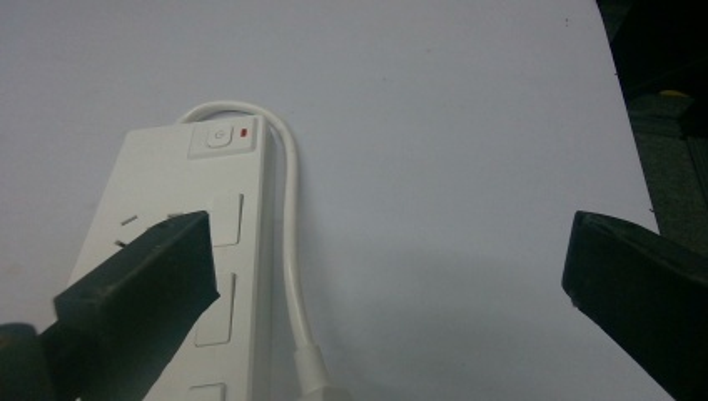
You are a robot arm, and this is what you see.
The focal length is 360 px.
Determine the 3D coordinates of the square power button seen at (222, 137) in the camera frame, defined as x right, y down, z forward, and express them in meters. (-0.075, -0.036, 0.208)
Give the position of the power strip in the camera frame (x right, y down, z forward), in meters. (-0.086, -0.018, 0.199)
